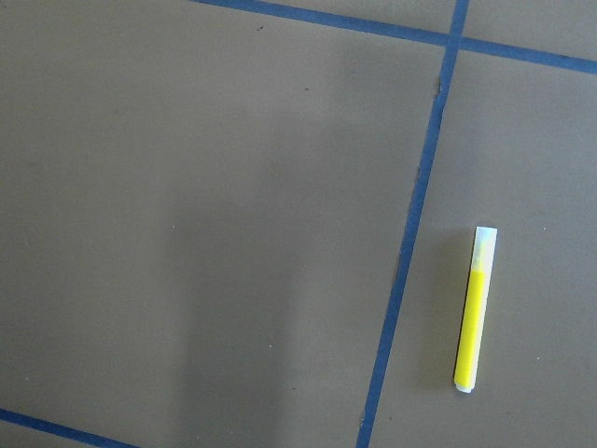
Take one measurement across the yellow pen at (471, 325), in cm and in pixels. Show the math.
True span ≈ 13.2 cm
Edge pixels: (462, 391), (486, 227)
Span in pixels = √((486 − 462)² + (391 − 227)²) = 166 px
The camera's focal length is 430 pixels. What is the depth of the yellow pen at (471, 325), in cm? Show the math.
Distance from the camera = focal length × true span ÷ span in pixels = 430 × 13.2 ÷ 166 = 34.2 cm
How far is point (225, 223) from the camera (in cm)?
36.8
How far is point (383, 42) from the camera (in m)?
0.356
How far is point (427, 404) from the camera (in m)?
0.355
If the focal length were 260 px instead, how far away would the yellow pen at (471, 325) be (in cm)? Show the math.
Distance from the camera = focal length × true span ÷ span in pixels = 260 × 13.2 ÷ 166 = 20.7 cm
